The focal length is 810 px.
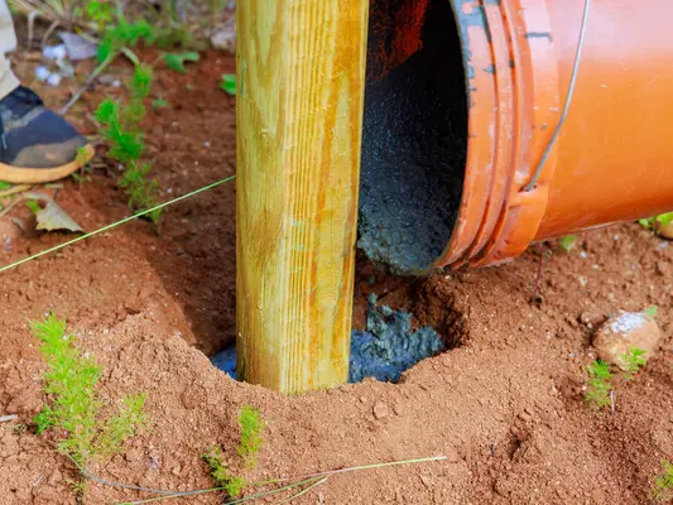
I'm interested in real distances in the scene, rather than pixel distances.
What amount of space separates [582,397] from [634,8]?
995 millimetres

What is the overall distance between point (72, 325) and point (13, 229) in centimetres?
51

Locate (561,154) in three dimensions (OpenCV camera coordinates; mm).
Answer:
(463, -202, 1668)

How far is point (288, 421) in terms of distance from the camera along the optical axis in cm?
189

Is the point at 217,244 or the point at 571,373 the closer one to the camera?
the point at 571,373

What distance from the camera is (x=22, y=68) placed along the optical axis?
3.16m

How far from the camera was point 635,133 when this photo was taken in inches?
67.2

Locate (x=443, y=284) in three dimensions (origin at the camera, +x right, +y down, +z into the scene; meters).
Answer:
(0.31, 0.09, 2.35)

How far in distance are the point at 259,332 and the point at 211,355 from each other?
42 cm

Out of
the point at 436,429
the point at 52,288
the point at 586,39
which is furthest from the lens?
the point at 52,288

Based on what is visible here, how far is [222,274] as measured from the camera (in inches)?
98.5

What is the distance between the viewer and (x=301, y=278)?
6.02 feet

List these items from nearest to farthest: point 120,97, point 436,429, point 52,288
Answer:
1. point 436,429
2. point 52,288
3. point 120,97

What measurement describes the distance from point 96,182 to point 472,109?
1.57 meters

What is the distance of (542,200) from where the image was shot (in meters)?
1.65

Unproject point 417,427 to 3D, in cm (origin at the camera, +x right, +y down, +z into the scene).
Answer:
(19, 42, 194)

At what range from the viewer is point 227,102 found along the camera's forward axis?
10.6 feet

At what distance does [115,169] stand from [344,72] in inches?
54.2

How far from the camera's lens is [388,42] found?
2.17 metres

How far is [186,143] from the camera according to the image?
116 inches

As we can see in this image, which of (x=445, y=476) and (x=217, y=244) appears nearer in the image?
(x=445, y=476)

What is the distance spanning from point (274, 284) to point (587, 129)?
0.75 m

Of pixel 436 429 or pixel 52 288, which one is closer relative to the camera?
pixel 436 429
